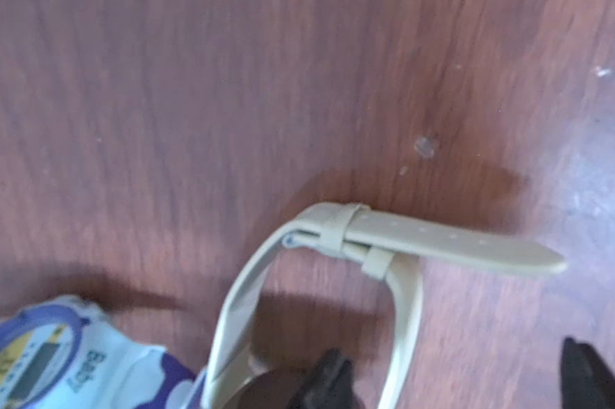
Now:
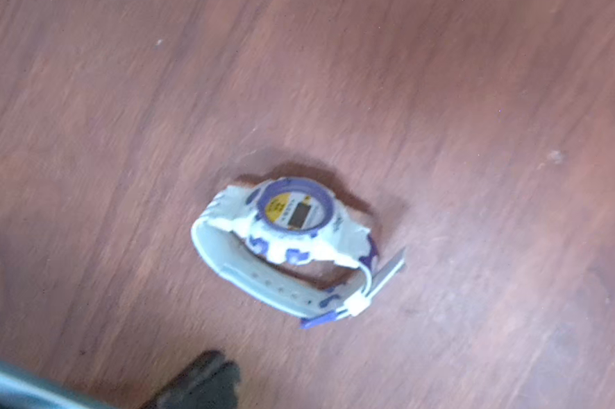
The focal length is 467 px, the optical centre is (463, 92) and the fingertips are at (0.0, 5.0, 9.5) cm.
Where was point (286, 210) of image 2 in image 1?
[13, 370]
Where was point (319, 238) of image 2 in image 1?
out of view
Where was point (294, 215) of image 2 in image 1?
[25, 375]
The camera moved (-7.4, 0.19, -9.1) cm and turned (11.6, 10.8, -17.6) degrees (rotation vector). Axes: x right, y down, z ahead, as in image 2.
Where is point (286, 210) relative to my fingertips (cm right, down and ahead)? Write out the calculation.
In image 1: (13, 370)
Lens distortion: small
With the camera's turn undone = (13, 370) rotated by (-11.6, -10.8, 17.6) degrees = (-416, 379)
Disparity in x = -416 - 286 = -702 px
Pixels from centre = -416 - 463 = -879 px
Depth = (focal length * move right - pixels from centre * move ahead) / disparity = (467 * (-7.4) - (-879) * (-9.1)) / (-702) = (-3455.8 - 7998.9) / (-702) = -11454.7 / (-702) = 16.3 cm
Right of the camera: about -6.2 cm
Down from the camera: about 3.9 cm
From the fingertips = (right, down, depth) - fingertips = (-6.2, 3.9, 16.3) - (0.0, 5.0, 9.5) = (-6.2, -1.1, 6.8) cm
Is that point where the fingertips would close? no
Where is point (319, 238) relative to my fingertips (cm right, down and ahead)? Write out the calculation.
In image 1: out of view, so can't triangulate
Depth: about 15.7 cm
Right of the camera: about -4.8 cm
Down from the camera: about 4.6 cm
From the fingertips = (right, down, depth) - fingertips = (-4.8, 4.6, 15.7) - (0.0, 5.0, 9.5) = (-4.8, -0.4, 6.2) cm
Is that point where the fingertips would close? no
